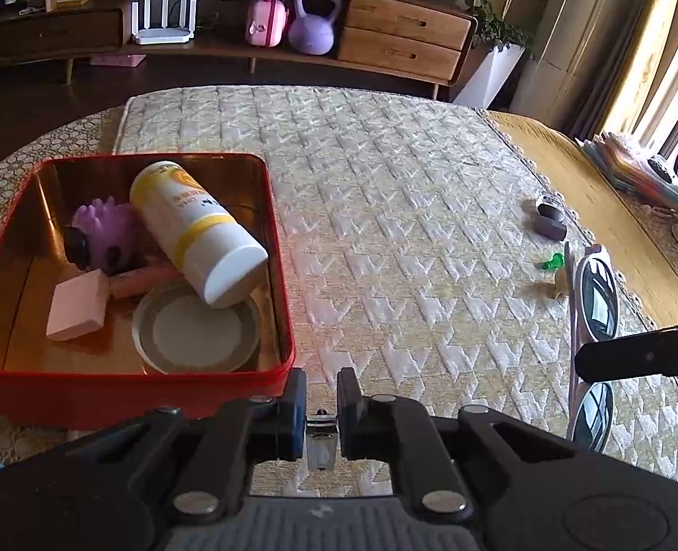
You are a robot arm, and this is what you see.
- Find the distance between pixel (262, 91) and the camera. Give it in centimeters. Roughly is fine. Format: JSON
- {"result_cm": 48}
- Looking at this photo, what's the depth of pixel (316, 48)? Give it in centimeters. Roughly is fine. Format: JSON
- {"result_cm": 145}
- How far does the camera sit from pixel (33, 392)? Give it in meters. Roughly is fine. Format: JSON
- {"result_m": 0.17}
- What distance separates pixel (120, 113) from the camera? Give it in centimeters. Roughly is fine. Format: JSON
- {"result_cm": 43}
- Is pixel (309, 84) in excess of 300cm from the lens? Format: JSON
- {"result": false}
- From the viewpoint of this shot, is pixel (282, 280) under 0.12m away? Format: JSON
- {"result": false}
